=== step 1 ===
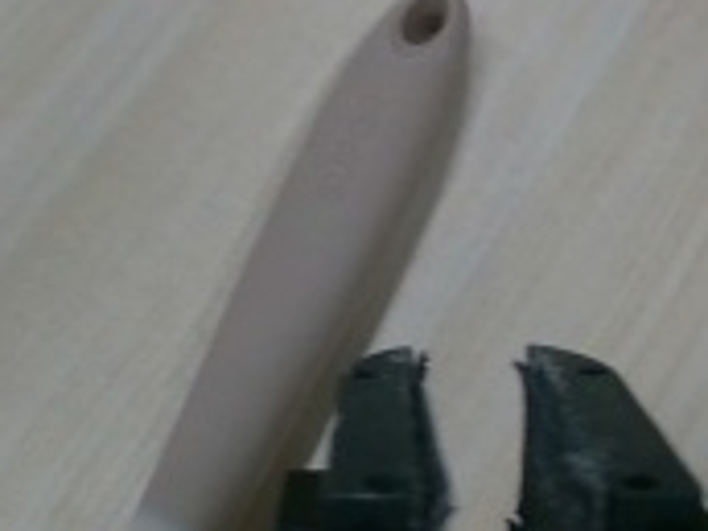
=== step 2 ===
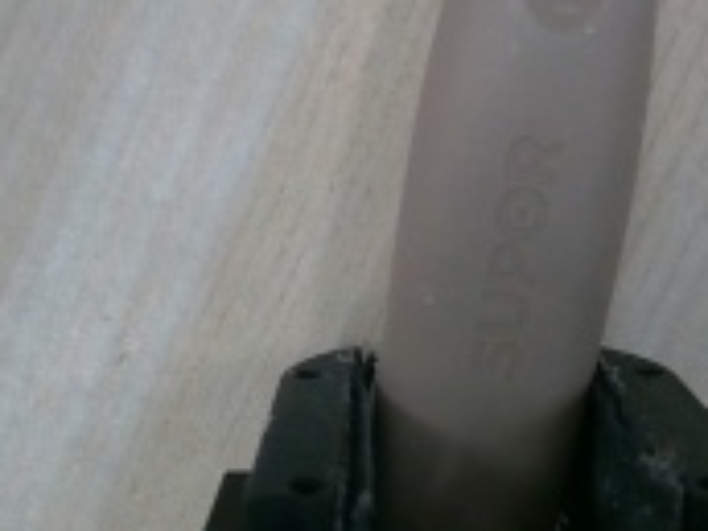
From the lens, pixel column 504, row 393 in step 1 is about 168 millimetres away.
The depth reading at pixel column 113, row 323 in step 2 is 113 millimetres.
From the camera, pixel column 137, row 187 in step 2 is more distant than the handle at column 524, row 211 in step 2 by 29 millimetres.
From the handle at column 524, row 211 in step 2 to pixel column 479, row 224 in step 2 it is 4 millimetres.
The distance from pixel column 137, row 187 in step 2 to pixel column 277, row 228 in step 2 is 18 millimetres.
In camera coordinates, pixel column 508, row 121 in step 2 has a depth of 81 millimetres.
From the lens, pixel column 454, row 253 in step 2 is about 84 millimetres away.
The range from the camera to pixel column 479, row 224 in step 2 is 83 millimetres.
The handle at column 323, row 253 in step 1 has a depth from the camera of 180 millimetres.
